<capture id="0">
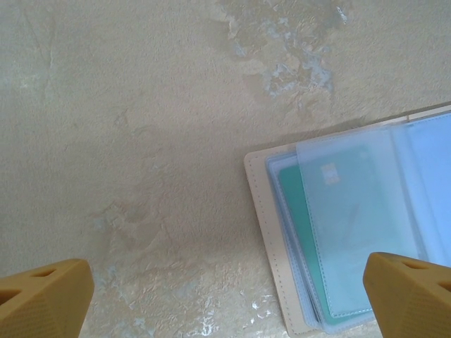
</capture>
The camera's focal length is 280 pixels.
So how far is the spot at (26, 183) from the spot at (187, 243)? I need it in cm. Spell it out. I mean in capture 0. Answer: ten centimetres
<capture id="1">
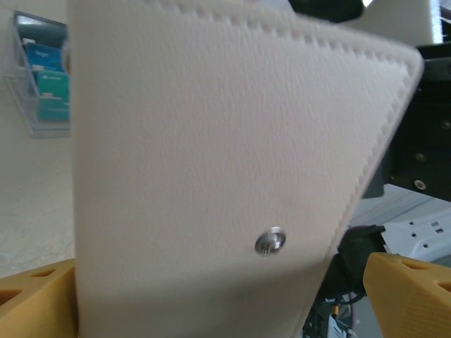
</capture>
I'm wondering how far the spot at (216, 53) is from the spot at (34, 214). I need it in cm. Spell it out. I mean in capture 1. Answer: twenty-eight centimetres
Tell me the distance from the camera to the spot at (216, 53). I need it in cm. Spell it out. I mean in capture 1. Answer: five centimetres
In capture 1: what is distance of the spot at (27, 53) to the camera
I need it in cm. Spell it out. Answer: twenty-nine centimetres
